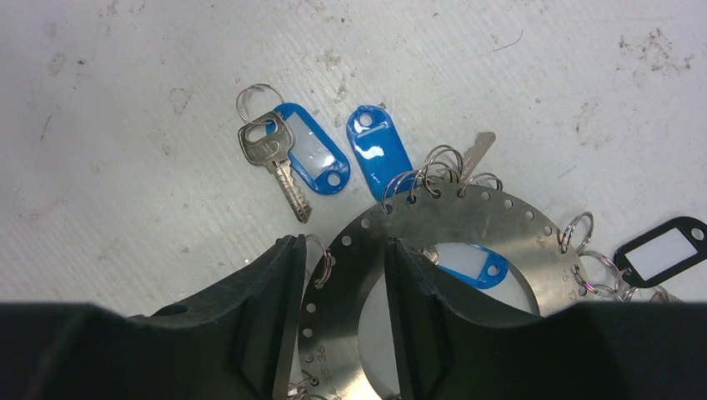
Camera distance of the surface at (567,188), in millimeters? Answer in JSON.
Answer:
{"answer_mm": 175}
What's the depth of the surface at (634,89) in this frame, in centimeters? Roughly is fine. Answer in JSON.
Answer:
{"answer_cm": 18}
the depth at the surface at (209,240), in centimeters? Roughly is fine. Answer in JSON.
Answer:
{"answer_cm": 17}
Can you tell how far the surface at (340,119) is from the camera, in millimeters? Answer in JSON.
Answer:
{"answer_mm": 171}
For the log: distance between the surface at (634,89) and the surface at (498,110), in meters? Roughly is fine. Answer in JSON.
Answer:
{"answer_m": 0.07}
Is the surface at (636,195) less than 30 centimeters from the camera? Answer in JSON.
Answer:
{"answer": true}
